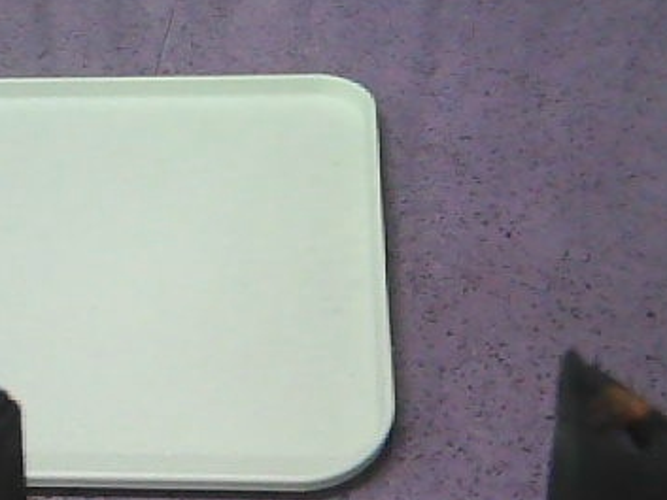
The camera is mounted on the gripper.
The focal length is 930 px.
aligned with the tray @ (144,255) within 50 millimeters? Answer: No.
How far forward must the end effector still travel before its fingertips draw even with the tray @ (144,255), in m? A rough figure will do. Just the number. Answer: 0.29
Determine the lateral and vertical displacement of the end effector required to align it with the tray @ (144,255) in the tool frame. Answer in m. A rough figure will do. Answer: 0.06 left; 0.10 down
